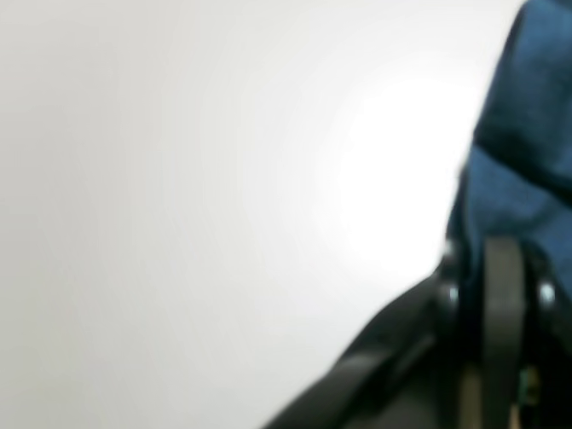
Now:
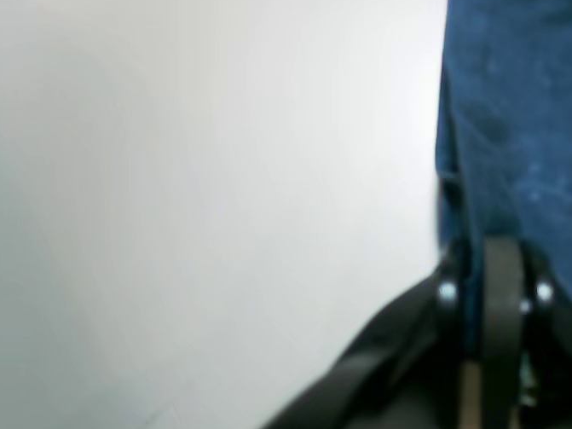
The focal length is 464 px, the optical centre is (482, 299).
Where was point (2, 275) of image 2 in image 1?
out of view
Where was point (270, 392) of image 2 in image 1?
out of view
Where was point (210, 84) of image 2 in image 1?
[86, 294]
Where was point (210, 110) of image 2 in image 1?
[77, 337]
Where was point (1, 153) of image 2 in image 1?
out of view
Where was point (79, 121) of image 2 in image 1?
out of view
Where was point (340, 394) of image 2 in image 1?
on the gripper
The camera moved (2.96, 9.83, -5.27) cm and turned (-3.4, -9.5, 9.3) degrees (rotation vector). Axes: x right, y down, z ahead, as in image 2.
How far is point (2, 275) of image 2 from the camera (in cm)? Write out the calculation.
In image 1: out of view, so can't triangulate
Depth by eye ≈ 19.2 cm
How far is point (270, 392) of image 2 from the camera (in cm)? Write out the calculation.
In image 1: out of view, so can't triangulate
Depth by eye ≈ 17.4 cm
